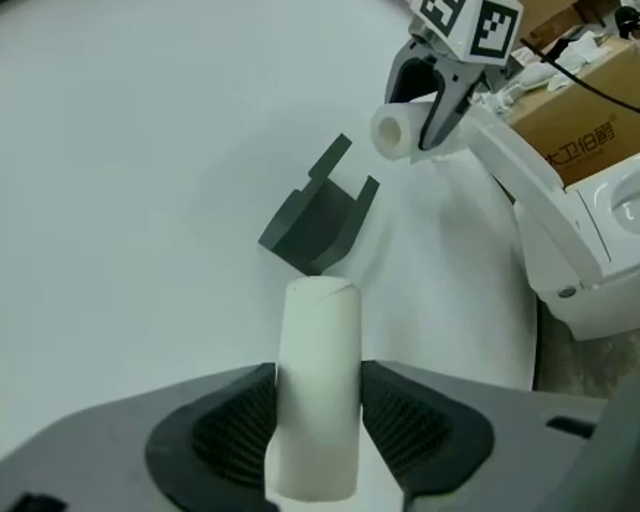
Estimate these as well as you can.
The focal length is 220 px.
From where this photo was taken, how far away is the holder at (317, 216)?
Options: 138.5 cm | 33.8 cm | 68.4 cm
33.8 cm

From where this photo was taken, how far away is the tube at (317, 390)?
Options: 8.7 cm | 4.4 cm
8.7 cm

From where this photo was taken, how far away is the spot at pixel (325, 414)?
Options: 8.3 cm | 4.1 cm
8.3 cm

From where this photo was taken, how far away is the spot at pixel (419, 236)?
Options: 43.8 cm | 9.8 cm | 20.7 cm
43.8 cm

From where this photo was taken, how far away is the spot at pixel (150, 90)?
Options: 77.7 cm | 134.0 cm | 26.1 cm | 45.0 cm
26.1 cm

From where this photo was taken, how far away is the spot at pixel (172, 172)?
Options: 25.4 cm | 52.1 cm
25.4 cm

